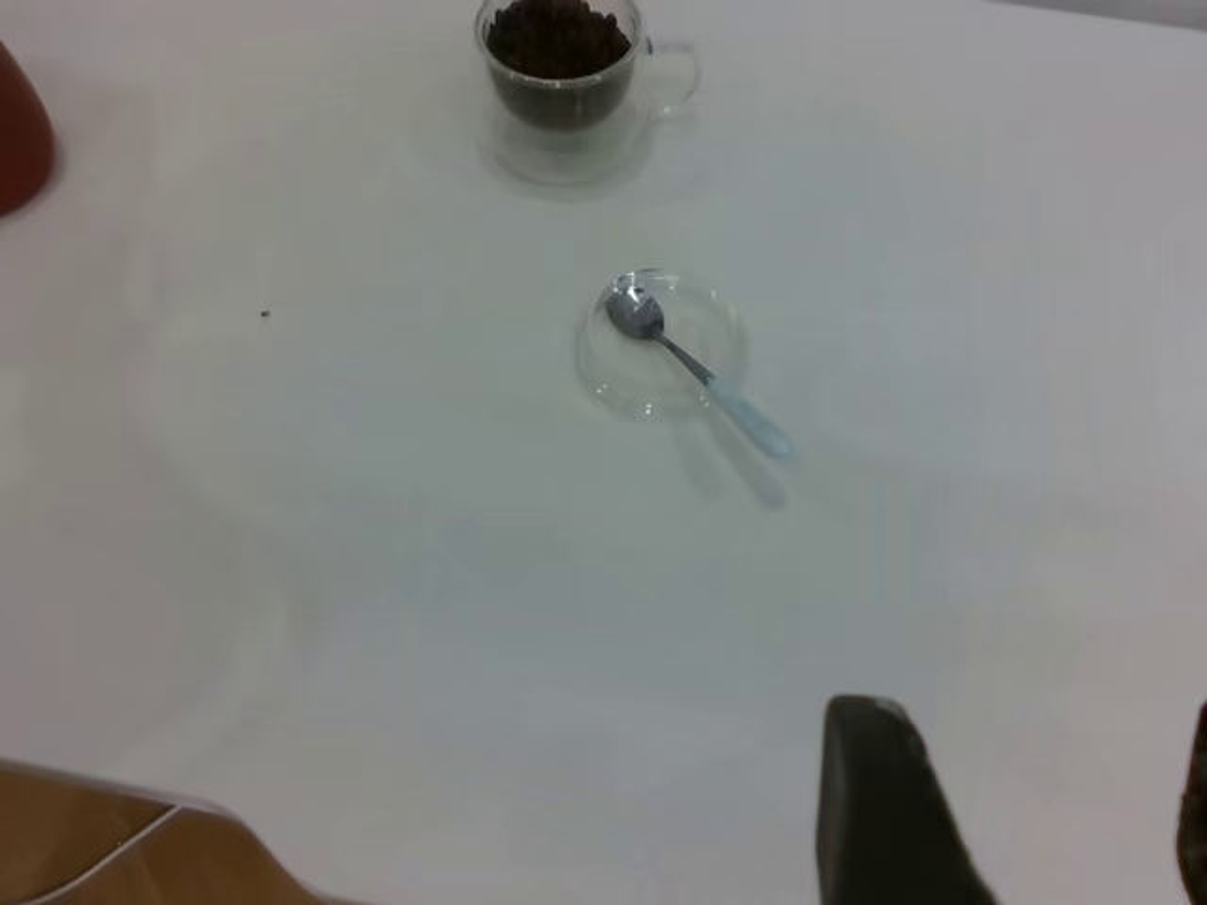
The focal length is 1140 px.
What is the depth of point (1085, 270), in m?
0.601
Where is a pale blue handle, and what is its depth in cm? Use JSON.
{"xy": [757, 425], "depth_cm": 54.9}
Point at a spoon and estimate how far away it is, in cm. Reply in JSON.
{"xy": [634, 312], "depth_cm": 57.7}
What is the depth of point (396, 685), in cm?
48.2
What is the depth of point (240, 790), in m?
0.459
